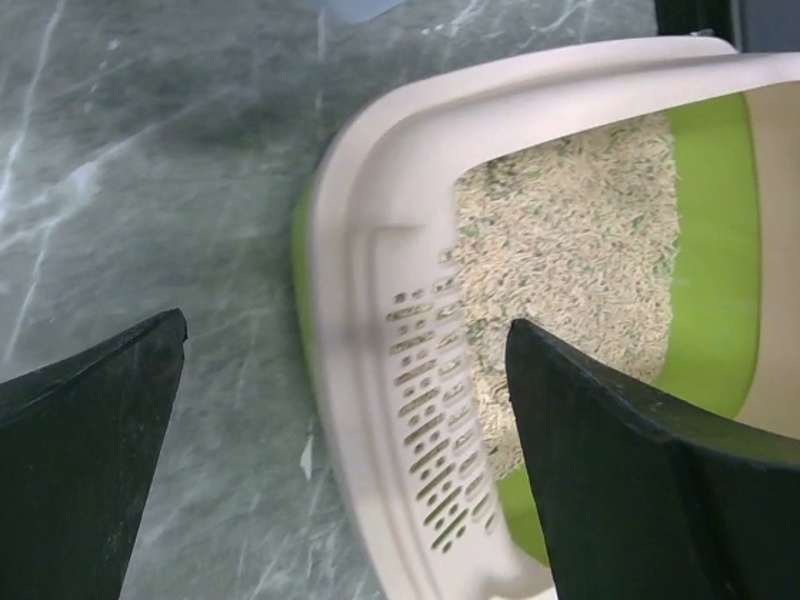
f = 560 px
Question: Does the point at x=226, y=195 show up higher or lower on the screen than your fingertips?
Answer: higher

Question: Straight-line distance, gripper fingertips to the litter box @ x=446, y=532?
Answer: 0.146 metres

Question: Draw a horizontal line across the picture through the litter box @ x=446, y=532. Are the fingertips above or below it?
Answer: above

